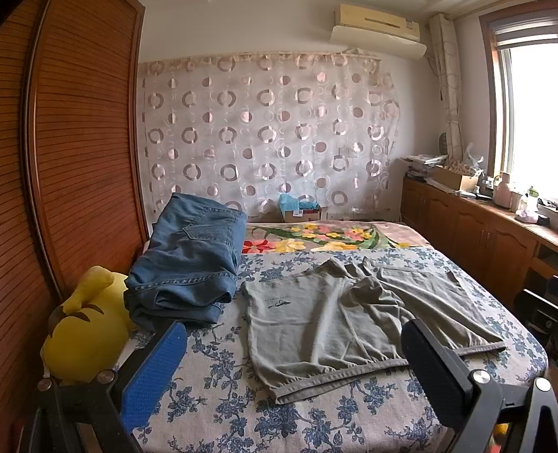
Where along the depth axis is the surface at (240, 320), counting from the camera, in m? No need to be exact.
0.4 m
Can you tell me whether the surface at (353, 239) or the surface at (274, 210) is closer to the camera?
the surface at (353, 239)
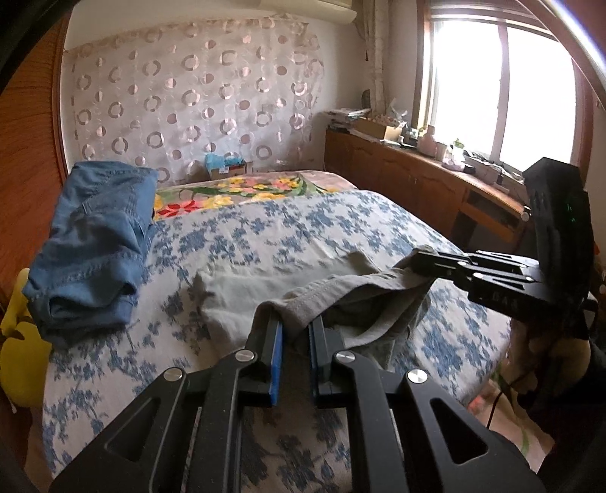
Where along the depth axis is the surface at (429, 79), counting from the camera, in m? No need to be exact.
1.3 m
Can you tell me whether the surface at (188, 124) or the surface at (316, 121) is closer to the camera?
the surface at (188, 124)
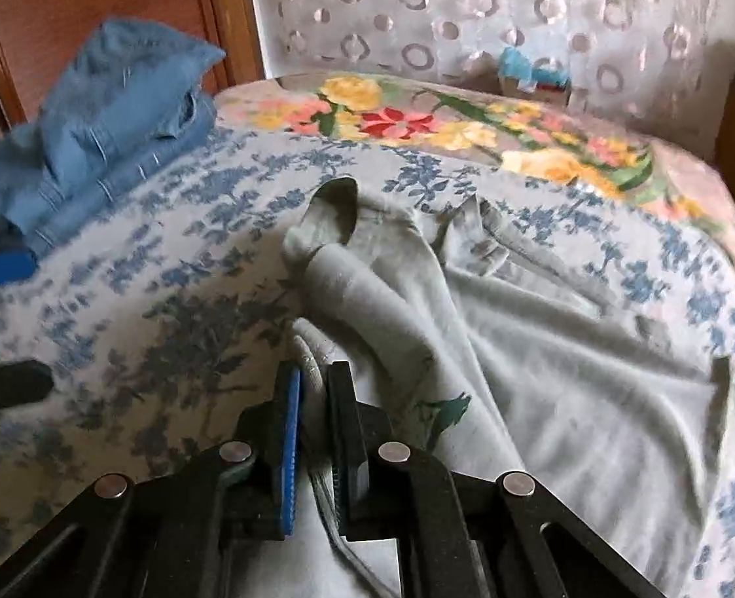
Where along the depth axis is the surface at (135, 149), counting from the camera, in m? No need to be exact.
0.3 m
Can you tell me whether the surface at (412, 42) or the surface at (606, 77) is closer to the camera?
the surface at (606, 77)
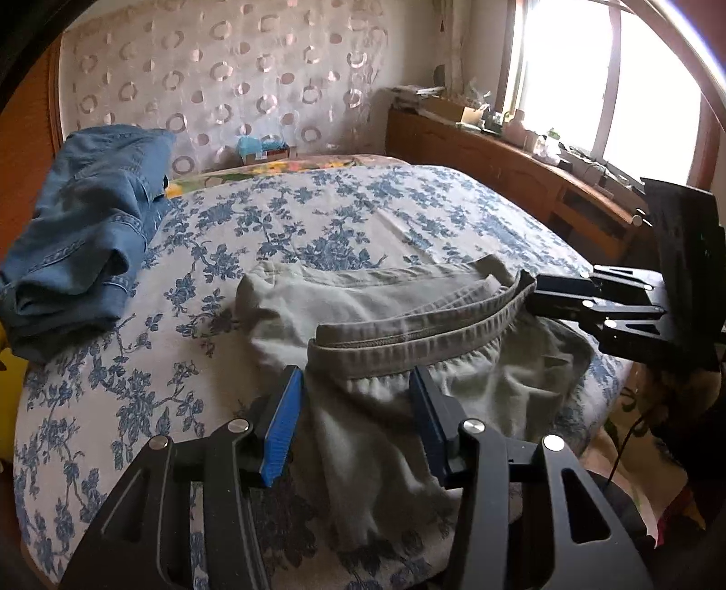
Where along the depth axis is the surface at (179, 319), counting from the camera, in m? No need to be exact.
0.2 m
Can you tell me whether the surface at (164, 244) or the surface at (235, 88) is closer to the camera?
the surface at (164, 244)
